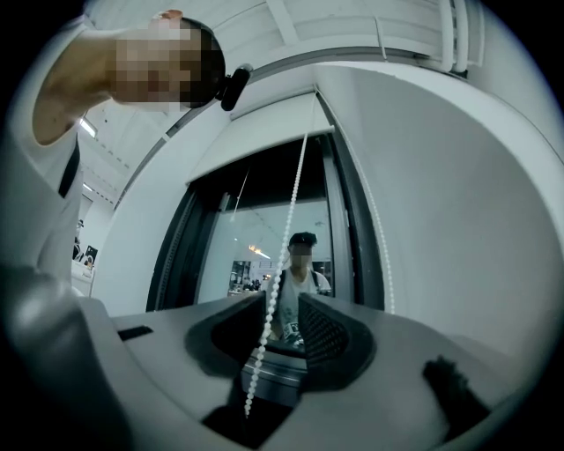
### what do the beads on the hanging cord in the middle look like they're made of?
they look like white plastic.

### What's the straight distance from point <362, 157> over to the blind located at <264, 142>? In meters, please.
0.396 m.

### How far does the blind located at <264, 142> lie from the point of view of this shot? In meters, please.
0.481 m.

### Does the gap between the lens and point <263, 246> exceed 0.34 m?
Yes.

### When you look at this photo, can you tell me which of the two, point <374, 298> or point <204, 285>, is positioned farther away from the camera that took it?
Point <204, 285>.

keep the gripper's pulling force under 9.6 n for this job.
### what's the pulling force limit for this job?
the pulling force has to stay under 9.6 n.

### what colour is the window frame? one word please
black

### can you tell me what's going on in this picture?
it's a fisheye view of a gripper in front of a dark-framed window with a partly lowered white blind and beaded cords, with a person leaning in at the upper left and a figure showing in the glass.

